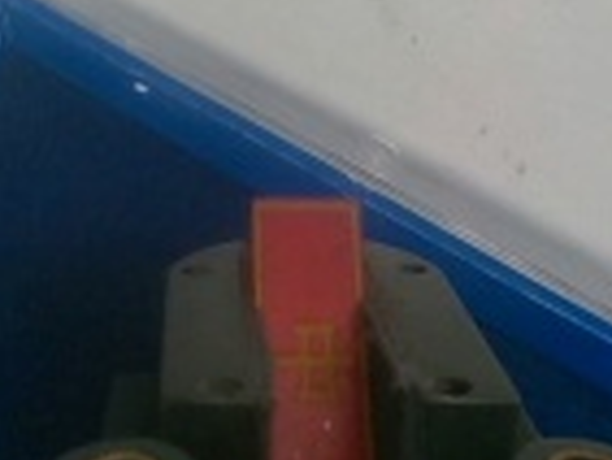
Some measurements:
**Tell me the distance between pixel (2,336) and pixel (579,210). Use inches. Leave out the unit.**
3.7

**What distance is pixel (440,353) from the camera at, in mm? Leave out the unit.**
84

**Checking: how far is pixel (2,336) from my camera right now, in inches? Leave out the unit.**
4.9

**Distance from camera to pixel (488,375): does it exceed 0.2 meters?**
no

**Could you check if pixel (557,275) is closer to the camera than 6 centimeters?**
no

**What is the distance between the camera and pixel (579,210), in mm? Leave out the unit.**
158

